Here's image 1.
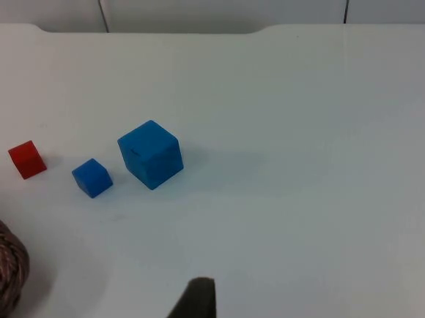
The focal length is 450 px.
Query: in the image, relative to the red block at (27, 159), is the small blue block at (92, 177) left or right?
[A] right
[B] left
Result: A
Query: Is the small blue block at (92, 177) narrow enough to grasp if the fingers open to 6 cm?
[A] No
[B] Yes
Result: B
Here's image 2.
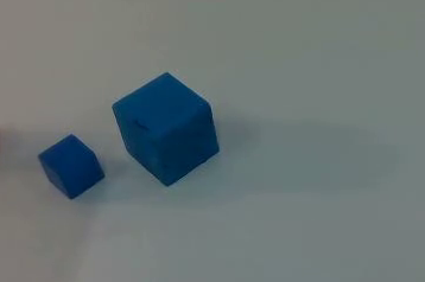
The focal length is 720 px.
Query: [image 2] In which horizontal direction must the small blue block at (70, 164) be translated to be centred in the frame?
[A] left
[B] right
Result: B
